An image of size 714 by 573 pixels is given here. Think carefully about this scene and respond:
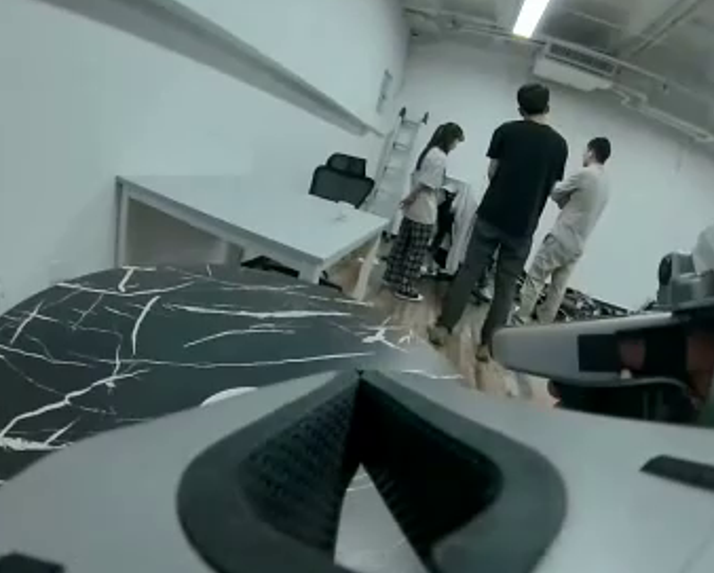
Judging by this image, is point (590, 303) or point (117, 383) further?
point (590, 303)

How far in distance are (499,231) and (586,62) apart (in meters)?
3.252

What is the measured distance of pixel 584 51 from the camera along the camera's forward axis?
2.611 meters

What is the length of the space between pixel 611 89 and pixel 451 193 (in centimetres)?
317.2

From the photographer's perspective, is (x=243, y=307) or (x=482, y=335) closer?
(x=243, y=307)

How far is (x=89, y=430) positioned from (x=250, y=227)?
0.793m

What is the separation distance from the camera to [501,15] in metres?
2.862

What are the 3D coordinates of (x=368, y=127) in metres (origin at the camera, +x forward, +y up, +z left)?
(3.623, 1.966, -0.147)

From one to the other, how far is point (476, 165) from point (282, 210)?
3.734m

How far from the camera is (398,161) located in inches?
174.06

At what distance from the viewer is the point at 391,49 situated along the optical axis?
3.266 meters

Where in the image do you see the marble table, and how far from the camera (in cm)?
(151, 330), 47.6 cm

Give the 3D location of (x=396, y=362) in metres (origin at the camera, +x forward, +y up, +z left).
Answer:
(0.607, -0.145, -0.073)

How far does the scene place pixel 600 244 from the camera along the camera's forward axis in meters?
3.917

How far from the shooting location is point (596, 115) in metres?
3.441

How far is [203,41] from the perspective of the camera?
1155 millimetres

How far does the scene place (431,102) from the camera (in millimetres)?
4059

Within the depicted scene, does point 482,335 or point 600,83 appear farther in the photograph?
point 600,83
